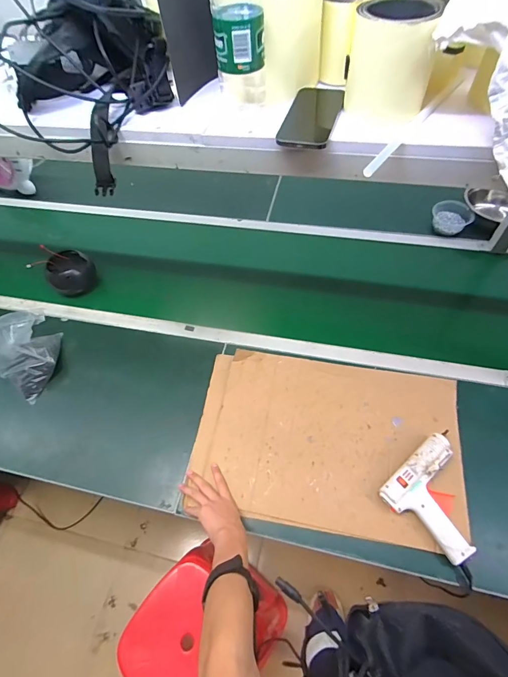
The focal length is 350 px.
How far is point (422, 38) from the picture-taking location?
385 millimetres

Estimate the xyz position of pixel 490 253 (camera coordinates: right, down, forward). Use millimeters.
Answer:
(686, -246, 1004)

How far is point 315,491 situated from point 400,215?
86.7cm

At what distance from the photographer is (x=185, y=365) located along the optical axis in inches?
33.48

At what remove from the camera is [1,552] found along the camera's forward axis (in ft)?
4.31

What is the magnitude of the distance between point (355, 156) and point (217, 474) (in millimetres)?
607

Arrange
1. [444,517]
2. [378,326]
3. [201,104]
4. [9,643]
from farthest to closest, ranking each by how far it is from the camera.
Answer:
[9,643], [378,326], [444,517], [201,104]

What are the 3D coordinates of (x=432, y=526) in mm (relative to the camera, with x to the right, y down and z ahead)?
(310, 326, 608)

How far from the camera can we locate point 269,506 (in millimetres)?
670

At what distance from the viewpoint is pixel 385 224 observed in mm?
1122

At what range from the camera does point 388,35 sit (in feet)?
1.31

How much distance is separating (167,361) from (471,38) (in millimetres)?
765

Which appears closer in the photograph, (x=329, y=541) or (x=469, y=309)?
(x=329, y=541)

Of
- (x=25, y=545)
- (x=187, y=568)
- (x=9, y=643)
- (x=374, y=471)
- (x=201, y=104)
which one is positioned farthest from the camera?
(x=25, y=545)

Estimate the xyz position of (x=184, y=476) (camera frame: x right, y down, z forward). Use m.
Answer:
(-0.142, 0.283, 0.709)

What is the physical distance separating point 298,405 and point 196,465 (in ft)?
0.82

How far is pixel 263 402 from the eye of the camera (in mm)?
781

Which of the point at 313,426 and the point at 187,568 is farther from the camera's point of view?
the point at 187,568

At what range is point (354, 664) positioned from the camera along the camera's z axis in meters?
0.39

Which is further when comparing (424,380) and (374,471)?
(424,380)

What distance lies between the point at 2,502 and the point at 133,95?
1536 mm

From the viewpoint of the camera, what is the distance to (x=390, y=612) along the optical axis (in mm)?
436

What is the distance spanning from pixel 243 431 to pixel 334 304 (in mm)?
552
